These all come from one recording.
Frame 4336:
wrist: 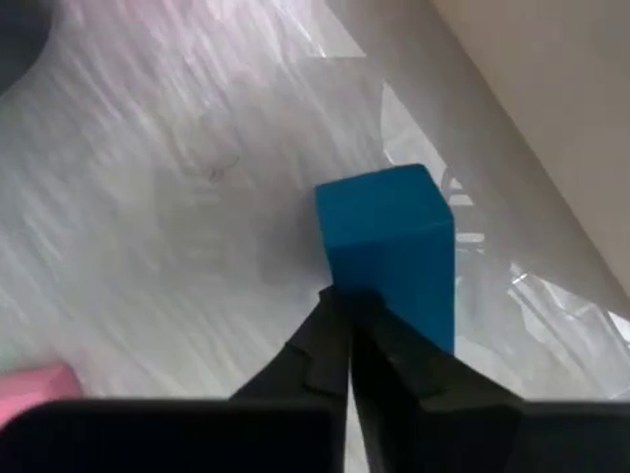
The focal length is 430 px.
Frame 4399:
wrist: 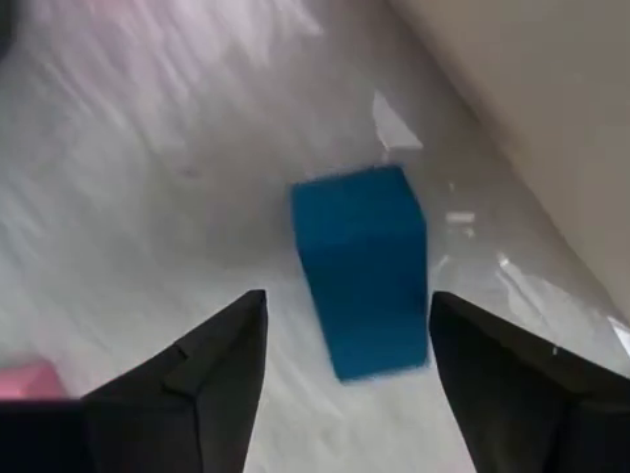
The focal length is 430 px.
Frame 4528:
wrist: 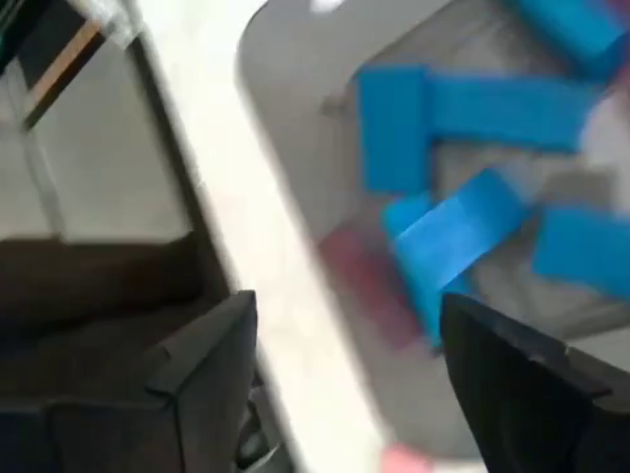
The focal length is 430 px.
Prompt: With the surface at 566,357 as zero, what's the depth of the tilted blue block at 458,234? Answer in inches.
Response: 5in.

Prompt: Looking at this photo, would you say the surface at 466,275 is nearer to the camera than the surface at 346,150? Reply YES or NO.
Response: YES.

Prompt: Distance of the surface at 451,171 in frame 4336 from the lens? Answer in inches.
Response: 4in.

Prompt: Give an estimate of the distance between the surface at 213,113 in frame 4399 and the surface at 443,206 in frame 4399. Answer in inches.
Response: 3in.

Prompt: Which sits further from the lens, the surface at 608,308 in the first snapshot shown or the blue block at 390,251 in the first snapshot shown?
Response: The surface at 608,308 in the first snapshot shown.

